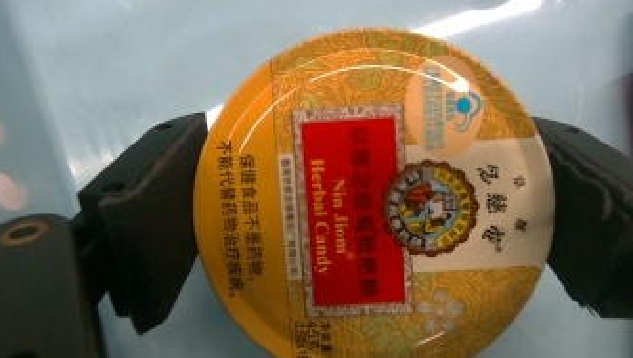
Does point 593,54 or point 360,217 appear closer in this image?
point 360,217

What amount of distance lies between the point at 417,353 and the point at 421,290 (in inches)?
0.43

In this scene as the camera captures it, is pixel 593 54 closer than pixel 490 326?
No

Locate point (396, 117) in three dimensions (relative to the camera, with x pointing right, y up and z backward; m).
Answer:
(0.014, 0.011, -0.072)

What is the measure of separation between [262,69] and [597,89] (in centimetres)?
9.2

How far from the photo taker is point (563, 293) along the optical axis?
0.358 feet

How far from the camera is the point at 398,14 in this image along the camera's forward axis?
0.359ft

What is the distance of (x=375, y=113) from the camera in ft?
0.23

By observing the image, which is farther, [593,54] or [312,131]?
[593,54]

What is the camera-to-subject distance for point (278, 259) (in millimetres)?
73

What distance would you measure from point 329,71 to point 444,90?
20 millimetres

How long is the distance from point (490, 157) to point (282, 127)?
0.04 m

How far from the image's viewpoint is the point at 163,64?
11.3 centimetres

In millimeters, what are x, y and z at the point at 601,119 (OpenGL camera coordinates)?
(77, 16, -109)

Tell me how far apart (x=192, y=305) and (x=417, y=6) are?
100 millimetres

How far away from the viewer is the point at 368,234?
0.07 m

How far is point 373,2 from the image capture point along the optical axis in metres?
0.11

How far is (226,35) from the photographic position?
112 mm

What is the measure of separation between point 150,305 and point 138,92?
0.07 metres

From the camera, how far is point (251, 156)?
0.240 feet

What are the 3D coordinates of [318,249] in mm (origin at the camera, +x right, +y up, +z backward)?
(0, -12, -72)
